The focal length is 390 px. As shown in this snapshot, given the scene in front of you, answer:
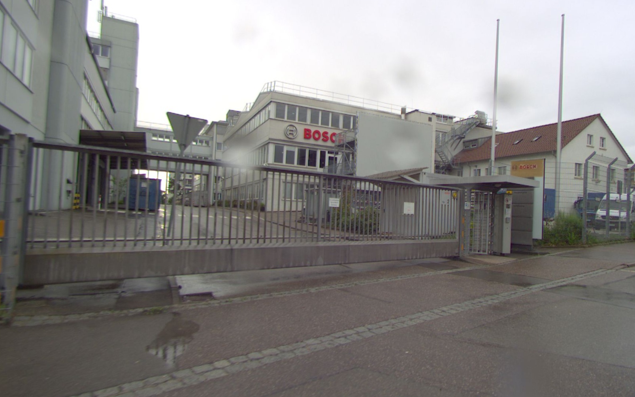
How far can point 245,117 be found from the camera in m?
51.8

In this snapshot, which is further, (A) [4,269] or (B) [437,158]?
(B) [437,158]

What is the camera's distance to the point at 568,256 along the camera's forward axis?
1188 cm

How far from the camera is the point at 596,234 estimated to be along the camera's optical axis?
15.0 meters

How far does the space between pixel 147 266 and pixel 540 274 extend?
828 cm

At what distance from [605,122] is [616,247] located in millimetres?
31557

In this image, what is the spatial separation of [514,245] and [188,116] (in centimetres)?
1156

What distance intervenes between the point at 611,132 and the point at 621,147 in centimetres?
226

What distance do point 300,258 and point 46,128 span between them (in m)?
19.7

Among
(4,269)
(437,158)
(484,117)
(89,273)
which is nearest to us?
(4,269)

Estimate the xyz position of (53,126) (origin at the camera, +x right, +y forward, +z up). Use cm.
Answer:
(-1402, 2163, 370)

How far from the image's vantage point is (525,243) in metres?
13.4

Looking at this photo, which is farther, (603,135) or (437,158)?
(437,158)

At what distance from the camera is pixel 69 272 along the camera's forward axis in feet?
19.7

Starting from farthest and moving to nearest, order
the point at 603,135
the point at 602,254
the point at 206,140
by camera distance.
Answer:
the point at 206,140 → the point at 603,135 → the point at 602,254

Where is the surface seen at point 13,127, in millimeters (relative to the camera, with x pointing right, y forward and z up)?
(-12453, 16751, 2825)

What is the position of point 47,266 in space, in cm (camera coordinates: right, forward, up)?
(-389, 587, -95)

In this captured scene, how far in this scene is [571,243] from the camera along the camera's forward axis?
1443 centimetres

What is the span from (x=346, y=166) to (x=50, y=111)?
23374mm

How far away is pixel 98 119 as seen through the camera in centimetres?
4254

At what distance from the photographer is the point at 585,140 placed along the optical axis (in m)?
37.2

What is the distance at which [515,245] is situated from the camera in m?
12.9

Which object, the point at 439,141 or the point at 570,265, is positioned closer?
the point at 570,265
